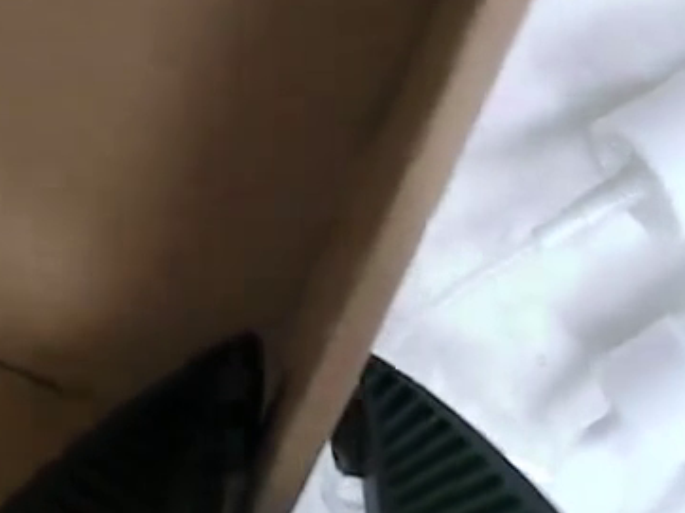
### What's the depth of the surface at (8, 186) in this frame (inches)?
5.6 inches

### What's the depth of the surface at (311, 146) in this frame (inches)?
5.5 inches

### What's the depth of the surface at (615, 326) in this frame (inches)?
6.4 inches

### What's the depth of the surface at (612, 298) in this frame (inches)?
6.3 inches

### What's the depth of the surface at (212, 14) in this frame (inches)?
5.2 inches

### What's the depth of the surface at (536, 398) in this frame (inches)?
6.6 inches

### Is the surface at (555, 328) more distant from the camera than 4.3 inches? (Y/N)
Y

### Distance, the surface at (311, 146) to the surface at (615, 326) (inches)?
2.7 inches

